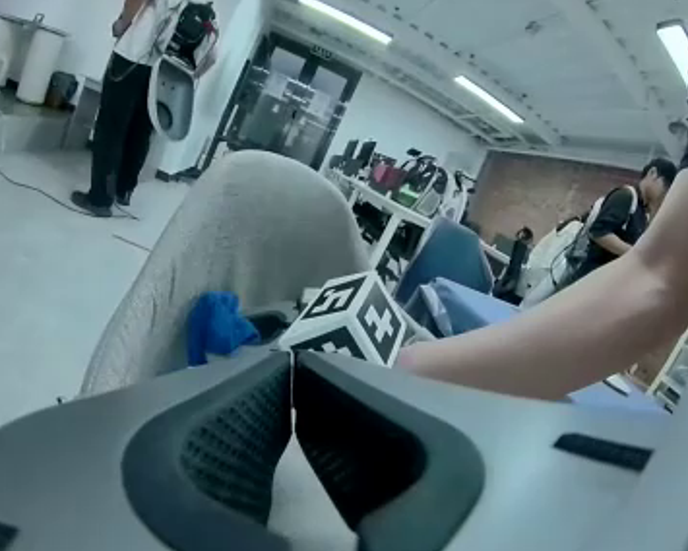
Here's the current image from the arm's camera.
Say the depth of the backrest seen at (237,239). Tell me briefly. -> Roughly 33cm.
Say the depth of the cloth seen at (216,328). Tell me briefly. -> Roughly 29cm.
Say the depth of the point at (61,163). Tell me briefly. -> Roughly 161cm.
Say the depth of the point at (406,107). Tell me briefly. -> Roughly 448cm.
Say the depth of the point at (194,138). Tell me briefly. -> Roughly 279cm.
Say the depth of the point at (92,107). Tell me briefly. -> Roughly 188cm.
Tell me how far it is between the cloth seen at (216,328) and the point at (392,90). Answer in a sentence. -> It's about 517cm.
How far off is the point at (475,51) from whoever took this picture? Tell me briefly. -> 309cm.
